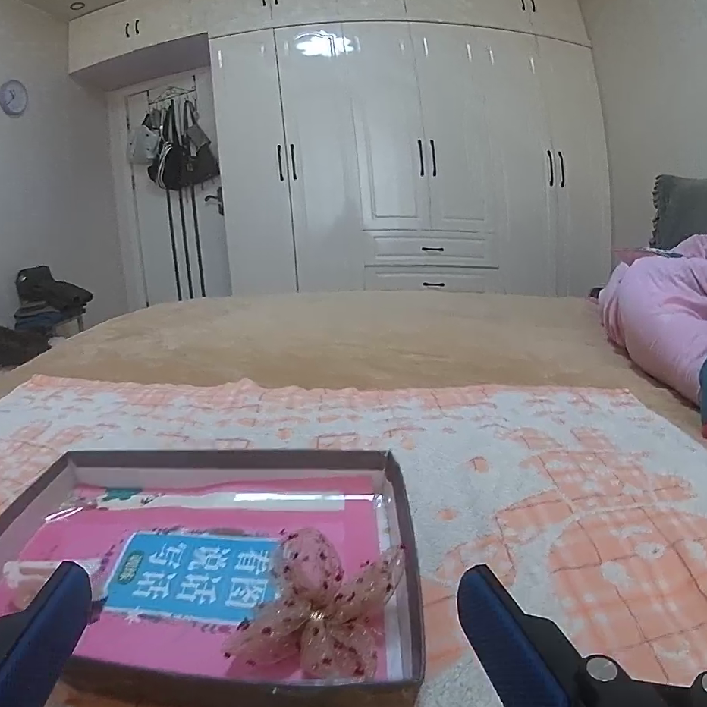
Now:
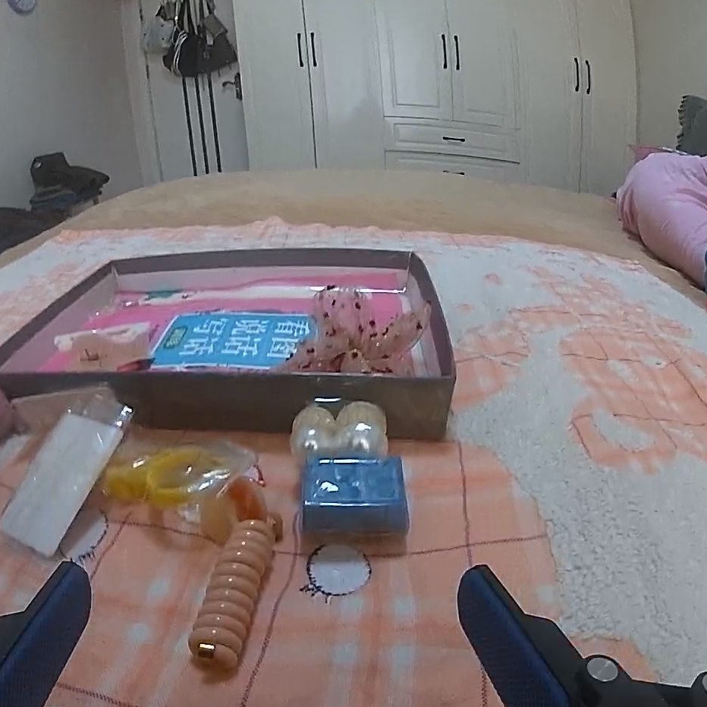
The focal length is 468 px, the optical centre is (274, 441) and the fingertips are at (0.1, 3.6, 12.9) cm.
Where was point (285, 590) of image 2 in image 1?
out of view
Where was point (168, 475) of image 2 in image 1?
out of view
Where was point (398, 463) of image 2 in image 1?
out of view
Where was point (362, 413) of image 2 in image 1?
out of view
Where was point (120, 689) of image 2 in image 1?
out of view
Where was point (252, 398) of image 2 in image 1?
[201, 694]
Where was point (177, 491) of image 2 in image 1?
out of view
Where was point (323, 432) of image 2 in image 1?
out of view
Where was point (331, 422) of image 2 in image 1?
out of view
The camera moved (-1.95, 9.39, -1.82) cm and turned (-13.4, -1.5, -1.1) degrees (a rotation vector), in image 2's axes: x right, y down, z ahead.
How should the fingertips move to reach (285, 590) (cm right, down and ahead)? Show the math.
In image 1: out of view, so can't triangulate
Depth ≈ 16.9 cm
Right of the camera ≈ 0.4 cm
Down from the camera ≈ 5.6 cm
Offset = (right, down, depth) - fingertips = (0.4, 5.6, 16.9) - (0.1, 3.6, 12.9) = (0.3, 2.0, 4.0) cm
If I closed now, would that point be between the fingertips? no
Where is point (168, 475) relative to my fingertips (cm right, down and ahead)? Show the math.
In image 1: out of view, so can't triangulate
Depth ≈ 19.6 cm
Right of the camera = (x - centre x) * depth / focal length = (168 - 274) * 19.6 / 468 = -4.4 cm
Down from the camera = (y - centre y) * depth / focal length = (475 - 441) * 19.6 / 468 = 1.4 cm
Offset = (right, down, depth) - fingertips = (-4.4, 1.4, 19.6) - (0.1, 3.6, 12.9) = (-4.5, -2.2, 6.7) cm
If I closed now, would that point be between the fingertips? no
